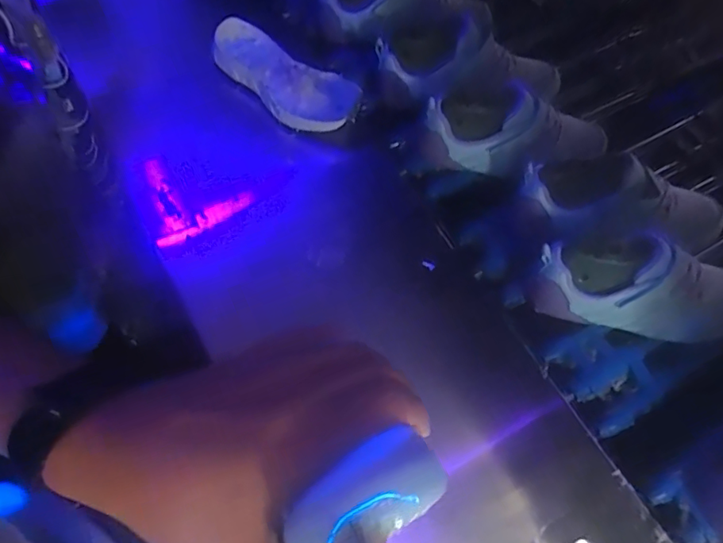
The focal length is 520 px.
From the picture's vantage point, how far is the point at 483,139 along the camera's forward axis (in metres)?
0.528

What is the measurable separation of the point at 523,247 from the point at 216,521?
0.401 m

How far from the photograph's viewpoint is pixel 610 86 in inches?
26.18

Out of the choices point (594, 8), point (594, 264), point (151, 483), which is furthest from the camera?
point (594, 8)

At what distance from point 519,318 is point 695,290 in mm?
151

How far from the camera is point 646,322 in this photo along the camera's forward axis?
47.3 cm

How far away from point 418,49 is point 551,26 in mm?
280

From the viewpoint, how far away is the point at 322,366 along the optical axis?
25.2cm

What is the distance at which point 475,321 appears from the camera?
56.2 centimetres

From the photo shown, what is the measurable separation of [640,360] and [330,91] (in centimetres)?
40.0

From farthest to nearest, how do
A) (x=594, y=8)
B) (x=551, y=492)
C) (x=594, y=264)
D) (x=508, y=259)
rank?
1. (x=594, y=8)
2. (x=508, y=259)
3. (x=594, y=264)
4. (x=551, y=492)

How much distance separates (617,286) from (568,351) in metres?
0.077

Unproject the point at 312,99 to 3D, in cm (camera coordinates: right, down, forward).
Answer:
(-5.1, -17.4, 53.6)

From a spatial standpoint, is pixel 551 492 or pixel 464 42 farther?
pixel 464 42

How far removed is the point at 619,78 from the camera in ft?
2.197

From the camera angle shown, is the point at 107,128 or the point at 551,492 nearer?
the point at 551,492

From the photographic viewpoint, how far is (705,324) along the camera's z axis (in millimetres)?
487

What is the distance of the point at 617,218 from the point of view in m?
0.494

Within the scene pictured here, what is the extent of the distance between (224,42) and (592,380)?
0.505 meters

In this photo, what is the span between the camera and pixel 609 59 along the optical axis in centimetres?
68.3

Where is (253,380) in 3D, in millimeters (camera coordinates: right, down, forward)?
(-50, 51, 241)

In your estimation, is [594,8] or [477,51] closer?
[477,51]

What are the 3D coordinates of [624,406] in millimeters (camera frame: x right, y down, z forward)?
(236, 122, 474)
